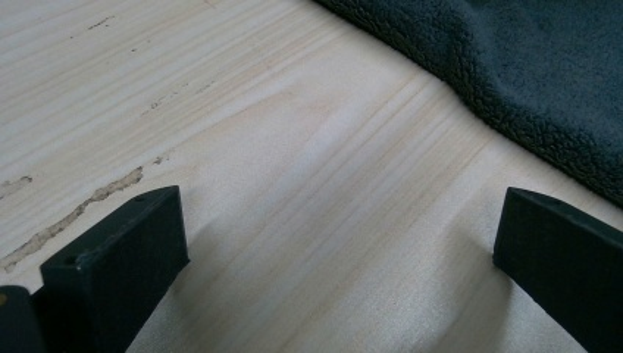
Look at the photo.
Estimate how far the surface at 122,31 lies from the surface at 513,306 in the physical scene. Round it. around 0.18 m
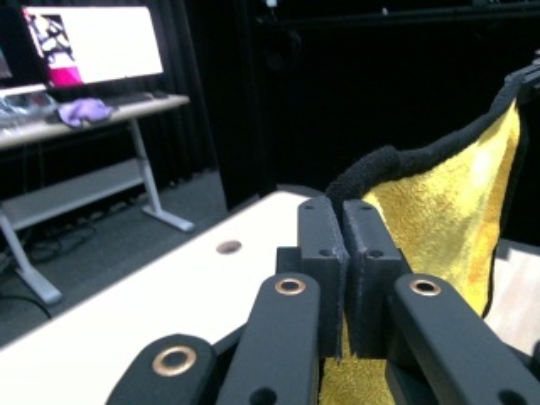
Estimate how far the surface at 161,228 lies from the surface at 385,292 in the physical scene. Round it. around 2.35 m
